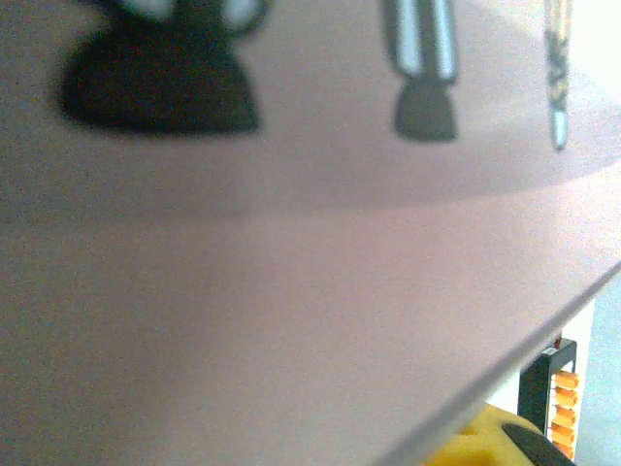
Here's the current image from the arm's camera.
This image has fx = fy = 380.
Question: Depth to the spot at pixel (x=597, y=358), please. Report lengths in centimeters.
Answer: Roughly 46 cm from the viewpoint.

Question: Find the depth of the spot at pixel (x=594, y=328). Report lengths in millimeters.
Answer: That's 467 mm.

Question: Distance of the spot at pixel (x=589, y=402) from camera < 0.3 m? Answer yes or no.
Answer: no

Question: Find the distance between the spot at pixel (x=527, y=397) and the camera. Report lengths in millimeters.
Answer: 269 mm, roughly.

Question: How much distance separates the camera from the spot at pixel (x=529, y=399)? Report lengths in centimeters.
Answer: I'd estimate 27 cm.

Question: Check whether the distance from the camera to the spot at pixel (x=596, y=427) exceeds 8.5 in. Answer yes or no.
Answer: yes

